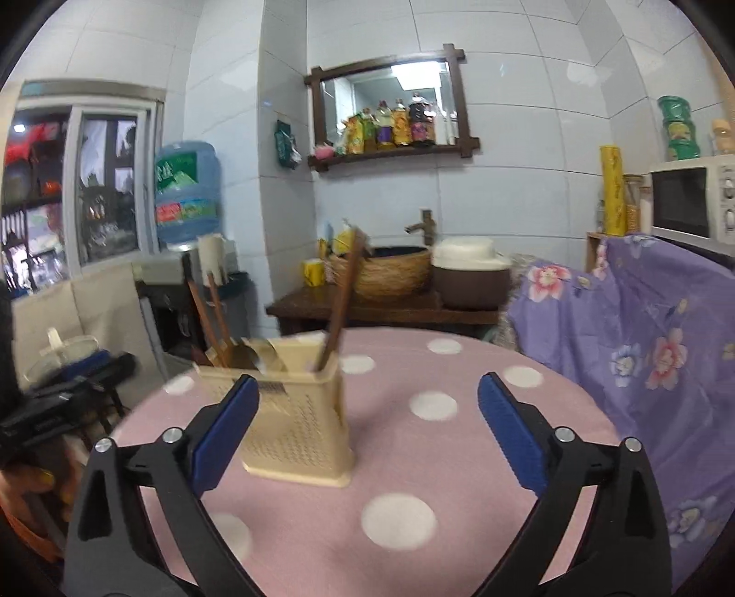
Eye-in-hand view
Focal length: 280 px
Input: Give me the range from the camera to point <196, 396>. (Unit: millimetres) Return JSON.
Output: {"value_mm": 438}
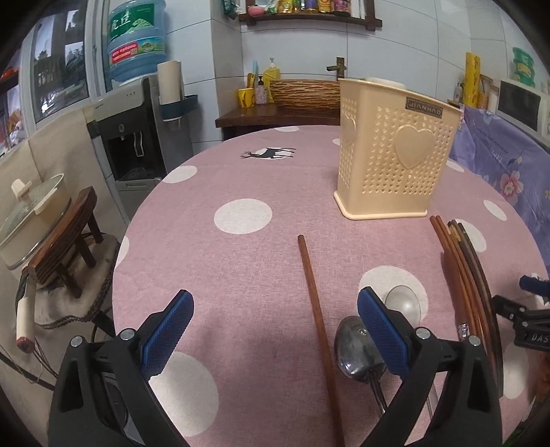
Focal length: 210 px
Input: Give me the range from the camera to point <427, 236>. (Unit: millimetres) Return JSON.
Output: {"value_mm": 210}
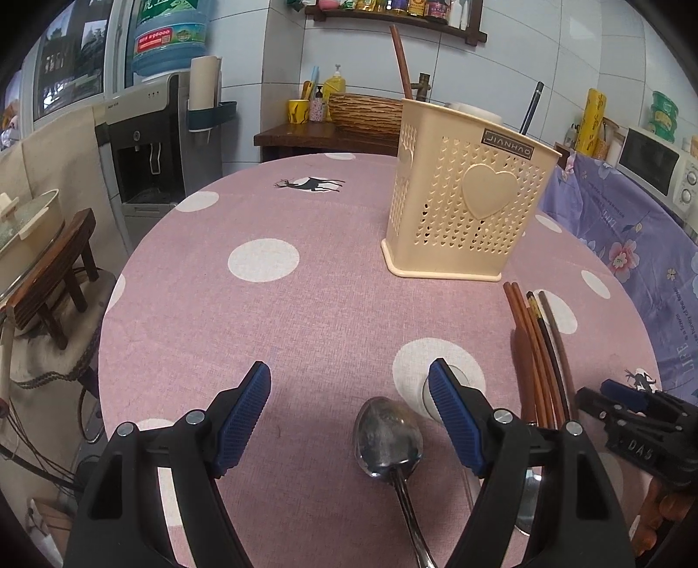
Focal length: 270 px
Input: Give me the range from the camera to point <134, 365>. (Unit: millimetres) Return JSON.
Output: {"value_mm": 144}
